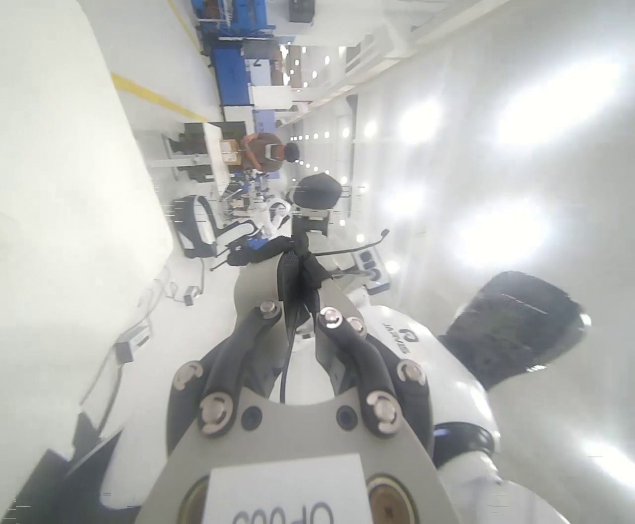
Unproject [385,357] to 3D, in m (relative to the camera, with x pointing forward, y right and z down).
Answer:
(0.079, 0.028, 0.034)

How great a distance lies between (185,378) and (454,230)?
163.23 inches

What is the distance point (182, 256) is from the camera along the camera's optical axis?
2437 millimetres

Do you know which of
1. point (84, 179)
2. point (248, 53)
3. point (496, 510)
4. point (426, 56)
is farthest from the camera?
point (248, 53)

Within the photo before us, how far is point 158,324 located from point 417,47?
5.214 metres

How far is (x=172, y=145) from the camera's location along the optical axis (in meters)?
2.485

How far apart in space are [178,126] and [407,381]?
11.874ft

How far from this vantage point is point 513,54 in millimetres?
2513

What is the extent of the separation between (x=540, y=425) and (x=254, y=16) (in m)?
7.726

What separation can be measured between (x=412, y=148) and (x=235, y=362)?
4807 millimetres

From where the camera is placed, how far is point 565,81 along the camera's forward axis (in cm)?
217.3

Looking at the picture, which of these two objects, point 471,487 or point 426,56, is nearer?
point 471,487

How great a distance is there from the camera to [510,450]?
2777 mm

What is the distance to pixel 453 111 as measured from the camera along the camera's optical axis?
10.597 ft

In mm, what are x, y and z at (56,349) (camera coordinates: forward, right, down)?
(321, -361, 130)

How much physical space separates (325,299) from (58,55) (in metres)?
0.671

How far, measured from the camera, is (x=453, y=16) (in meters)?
2.862

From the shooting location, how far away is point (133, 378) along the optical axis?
136.4cm

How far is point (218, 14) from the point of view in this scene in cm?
407.5

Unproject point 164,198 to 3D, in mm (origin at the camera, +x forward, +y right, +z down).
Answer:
(2174, -1385, -609)

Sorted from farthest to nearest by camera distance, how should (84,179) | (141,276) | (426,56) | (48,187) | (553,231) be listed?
(426,56) → (553,231) → (141,276) → (84,179) → (48,187)

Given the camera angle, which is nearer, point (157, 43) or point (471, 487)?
point (471, 487)

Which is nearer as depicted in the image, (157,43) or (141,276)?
(141,276)
